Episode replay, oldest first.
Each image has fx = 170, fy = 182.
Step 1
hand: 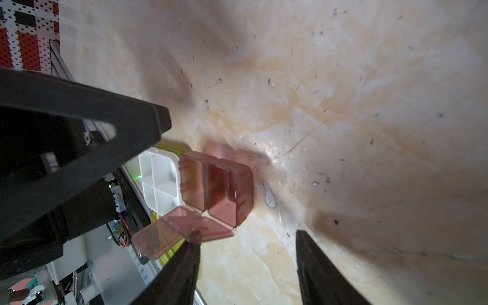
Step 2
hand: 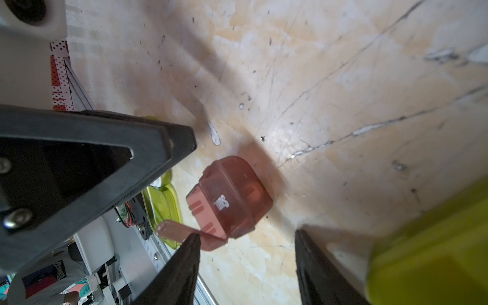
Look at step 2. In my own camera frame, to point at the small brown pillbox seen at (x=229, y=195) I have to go up.
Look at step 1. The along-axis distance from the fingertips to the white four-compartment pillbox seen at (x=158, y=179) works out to 7.0 cm.
